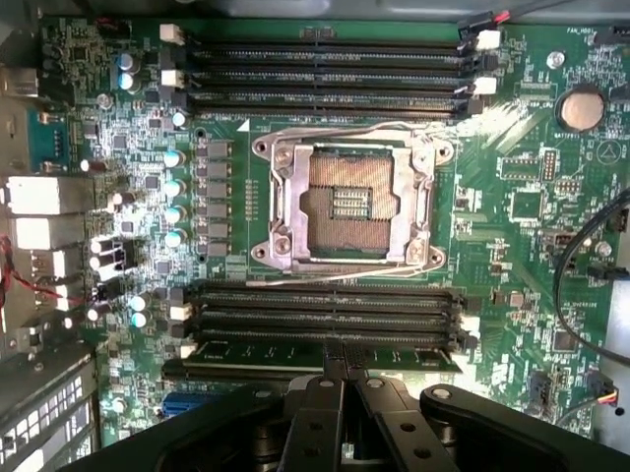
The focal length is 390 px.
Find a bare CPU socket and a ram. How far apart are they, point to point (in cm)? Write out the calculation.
Bare CPU socket: pixel (351, 202), depth ≈ 20.3 cm
Ram: pixel (285, 354), depth ≈ 19.7 cm
Gap across the image ≈ 8.5 cm
Depth gap = 20.3 − 19.7 = 0.6 cm
Straight-line distance = √(gap across the image² + depth gap²) = √(8.5² + 0.6²) = 8.5 cm
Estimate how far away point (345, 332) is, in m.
0.211
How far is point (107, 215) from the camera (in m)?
0.210
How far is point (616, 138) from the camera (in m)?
0.194
